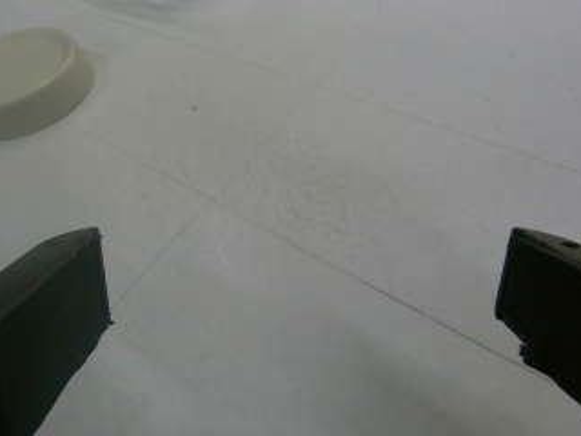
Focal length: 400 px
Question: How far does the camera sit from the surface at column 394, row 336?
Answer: about 0.142 m

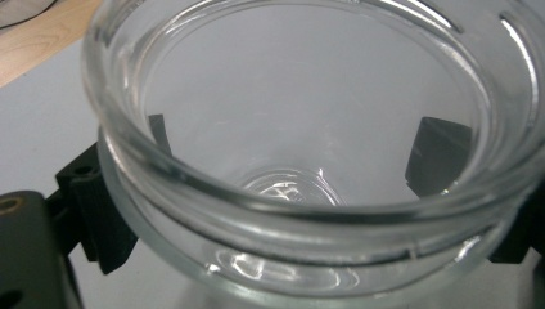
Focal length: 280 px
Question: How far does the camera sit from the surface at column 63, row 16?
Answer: about 0.288 m

